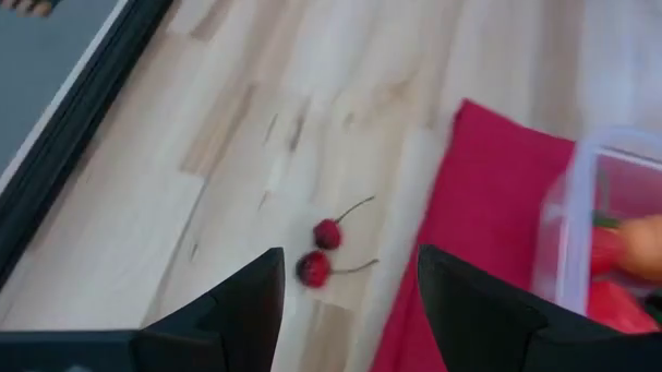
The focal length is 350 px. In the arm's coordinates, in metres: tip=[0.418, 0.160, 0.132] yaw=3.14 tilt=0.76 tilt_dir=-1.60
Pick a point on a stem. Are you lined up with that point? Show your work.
Stem: at (370, 198)
Going straight down, the gripper lands at: (327, 310)
Gap right in the picture ≈ 0.033 m
Gap up in the picture ≈ 0.078 m
Picture right, in the arm's axes = (cos(yaw), sin(yaw)) = (cos(3.14), sin(3.14)) = (-1.000, 0.002)
Picture up, in the arm's axes = (-sin(yaw), cos(yaw)) = (-0.002, -1.000)
Move = gap right × picture right + gap up × picture up = 0.033 × (-1.000, 0.002) + 0.078 × (-0.002, -1.000) = (-0.033, -0.078) m
New position = tip + move = (0.418, 0.160) + (-0.033, -0.078) = (0.385, 0.082) m
Distance to move = √((-0.033)² + (-0.078)²) = 0.085 m
Lined up (within 0.02 m)? 0.085 ≥ 0.02, so no
